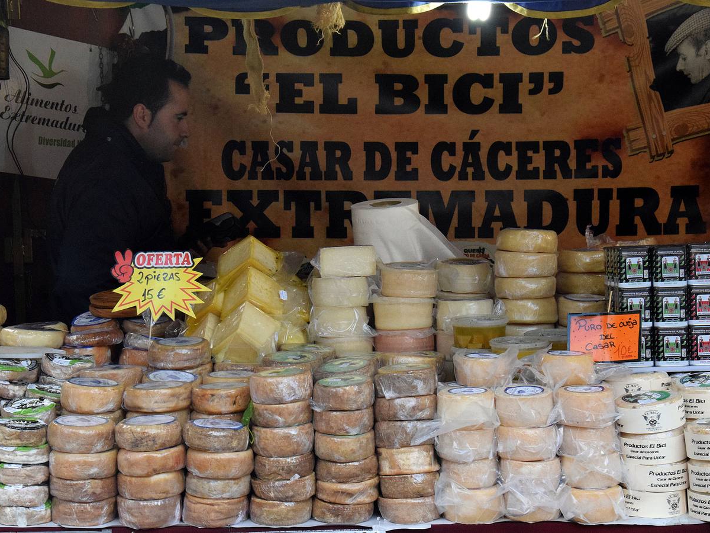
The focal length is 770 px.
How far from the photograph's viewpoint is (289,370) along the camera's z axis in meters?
2.62

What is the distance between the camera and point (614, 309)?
2.96 m

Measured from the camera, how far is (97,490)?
249cm

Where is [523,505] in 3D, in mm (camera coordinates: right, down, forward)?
(547, 775, 2489)

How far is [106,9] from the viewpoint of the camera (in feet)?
15.2

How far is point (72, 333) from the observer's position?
3.13 meters

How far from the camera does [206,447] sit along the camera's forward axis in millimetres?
2472

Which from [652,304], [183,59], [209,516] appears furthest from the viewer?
[183,59]

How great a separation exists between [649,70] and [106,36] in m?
3.32

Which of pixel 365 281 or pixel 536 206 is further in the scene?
pixel 536 206

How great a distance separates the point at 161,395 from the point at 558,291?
1.96 m

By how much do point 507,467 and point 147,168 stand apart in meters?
3.05

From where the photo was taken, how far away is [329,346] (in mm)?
3319

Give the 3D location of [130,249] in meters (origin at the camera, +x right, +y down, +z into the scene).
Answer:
(-1.28, -0.10, 4.36)

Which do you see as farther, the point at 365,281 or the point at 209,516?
the point at 365,281

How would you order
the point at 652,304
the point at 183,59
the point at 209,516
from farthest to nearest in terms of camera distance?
the point at 183,59
the point at 652,304
the point at 209,516

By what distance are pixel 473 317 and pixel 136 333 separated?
1.43m

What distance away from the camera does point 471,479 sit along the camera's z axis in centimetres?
250

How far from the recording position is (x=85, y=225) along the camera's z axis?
4.25m

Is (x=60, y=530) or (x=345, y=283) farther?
(x=345, y=283)

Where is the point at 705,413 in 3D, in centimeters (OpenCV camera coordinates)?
(121, 51, 265)

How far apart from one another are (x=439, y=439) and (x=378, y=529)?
0.35 metres
